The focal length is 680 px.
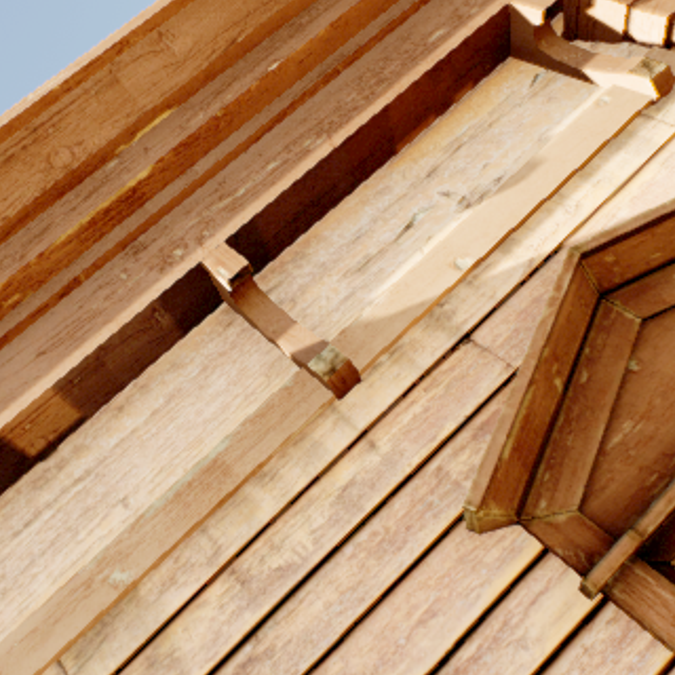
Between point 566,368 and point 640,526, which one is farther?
point 566,368

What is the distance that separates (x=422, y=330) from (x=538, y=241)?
44 cm

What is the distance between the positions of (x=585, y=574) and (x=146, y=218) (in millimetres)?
1547

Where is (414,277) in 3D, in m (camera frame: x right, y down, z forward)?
(0.22, -0.18, 2.05)

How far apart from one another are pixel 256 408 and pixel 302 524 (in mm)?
371

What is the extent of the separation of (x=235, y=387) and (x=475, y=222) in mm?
886

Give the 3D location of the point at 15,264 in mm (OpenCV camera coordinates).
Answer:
(-990, -224, 1952)

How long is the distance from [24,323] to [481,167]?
1.55 m

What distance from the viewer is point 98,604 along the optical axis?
1.69 meters

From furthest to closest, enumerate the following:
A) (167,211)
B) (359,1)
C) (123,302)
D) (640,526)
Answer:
(359,1), (167,211), (123,302), (640,526)

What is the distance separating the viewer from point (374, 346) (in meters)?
1.95

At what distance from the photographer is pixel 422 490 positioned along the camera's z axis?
1729 millimetres

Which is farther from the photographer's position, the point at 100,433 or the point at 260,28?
the point at 260,28

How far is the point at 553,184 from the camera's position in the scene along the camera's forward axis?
2139mm

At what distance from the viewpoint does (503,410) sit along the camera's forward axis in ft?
5.35

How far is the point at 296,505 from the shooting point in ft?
5.80

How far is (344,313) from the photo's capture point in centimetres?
207

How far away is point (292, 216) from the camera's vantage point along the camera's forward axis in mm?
2187

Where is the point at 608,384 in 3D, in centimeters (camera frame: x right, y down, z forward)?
(65, 11, 176)

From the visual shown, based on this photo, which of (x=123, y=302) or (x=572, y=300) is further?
(x=123, y=302)

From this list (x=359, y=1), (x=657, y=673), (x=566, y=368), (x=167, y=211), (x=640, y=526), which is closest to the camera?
(x=657, y=673)

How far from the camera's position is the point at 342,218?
2.28 metres

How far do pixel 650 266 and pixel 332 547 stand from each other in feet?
3.65
